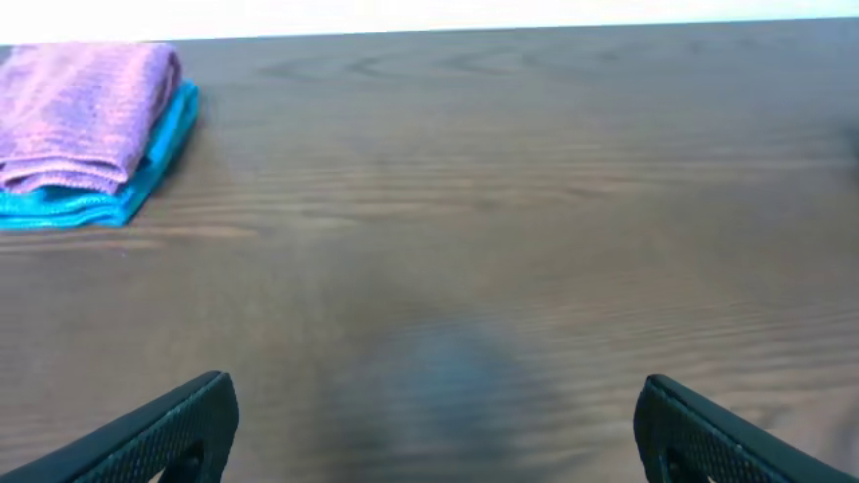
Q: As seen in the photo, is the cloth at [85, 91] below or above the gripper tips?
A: above
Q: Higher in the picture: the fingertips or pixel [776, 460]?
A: the fingertips
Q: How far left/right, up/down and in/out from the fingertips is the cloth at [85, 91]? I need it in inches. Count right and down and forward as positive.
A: -9.8, -1.3, 9.9
